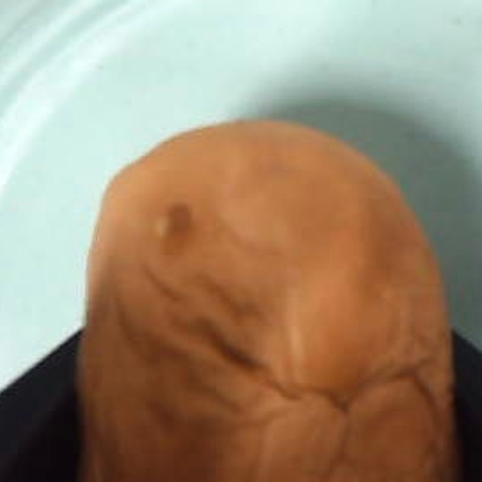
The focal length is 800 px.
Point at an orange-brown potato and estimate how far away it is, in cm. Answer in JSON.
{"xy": [266, 367], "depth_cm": 8.1}
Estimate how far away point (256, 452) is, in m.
0.079
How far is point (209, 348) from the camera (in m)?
0.083
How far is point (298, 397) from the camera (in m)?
0.081
